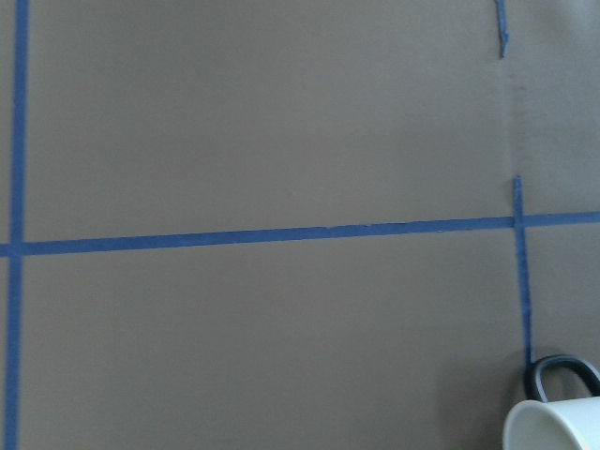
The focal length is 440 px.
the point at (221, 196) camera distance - 0.35 m
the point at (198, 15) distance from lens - 0.36 m
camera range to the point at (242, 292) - 0.34 m
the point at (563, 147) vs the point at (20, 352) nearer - the point at (20, 352)
